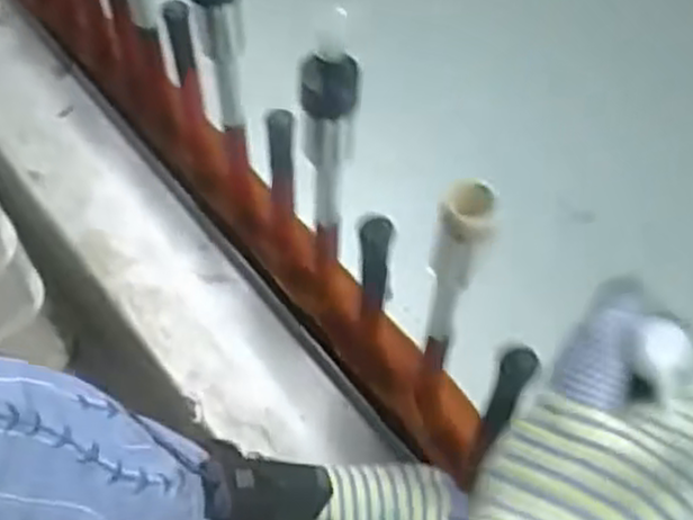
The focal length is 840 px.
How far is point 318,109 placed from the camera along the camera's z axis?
42.6 centimetres

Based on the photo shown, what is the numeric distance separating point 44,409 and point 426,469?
249 mm

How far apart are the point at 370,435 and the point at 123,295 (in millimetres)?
217

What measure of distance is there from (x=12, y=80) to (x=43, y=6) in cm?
10.9

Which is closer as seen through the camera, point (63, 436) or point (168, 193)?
point (63, 436)

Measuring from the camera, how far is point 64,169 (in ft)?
2.269

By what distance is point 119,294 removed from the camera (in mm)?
634

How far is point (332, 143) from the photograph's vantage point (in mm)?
446

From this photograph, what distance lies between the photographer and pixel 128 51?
2.501ft

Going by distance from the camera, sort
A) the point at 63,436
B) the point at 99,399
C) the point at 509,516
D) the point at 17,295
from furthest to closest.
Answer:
the point at 17,295 > the point at 99,399 > the point at 63,436 > the point at 509,516

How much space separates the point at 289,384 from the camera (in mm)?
590

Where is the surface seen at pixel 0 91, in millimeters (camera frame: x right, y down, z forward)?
(-294, -143, 723)

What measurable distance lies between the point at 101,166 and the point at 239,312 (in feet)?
0.593

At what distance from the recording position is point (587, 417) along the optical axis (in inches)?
12.16

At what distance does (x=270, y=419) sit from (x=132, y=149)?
259 mm

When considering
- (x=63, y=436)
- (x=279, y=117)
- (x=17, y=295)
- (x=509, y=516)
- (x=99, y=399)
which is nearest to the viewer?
(x=509, y=516)

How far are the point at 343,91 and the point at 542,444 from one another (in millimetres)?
198

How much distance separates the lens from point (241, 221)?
2.101 feet

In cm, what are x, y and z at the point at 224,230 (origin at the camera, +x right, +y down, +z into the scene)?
(-9.4, -2.3, 64.7)

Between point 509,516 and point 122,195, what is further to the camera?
point 122,195

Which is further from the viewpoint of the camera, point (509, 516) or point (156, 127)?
point (156, 127)

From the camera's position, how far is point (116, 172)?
2.244 ft

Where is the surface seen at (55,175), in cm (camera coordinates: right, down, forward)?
(-23.6, -6.9, 69.0)
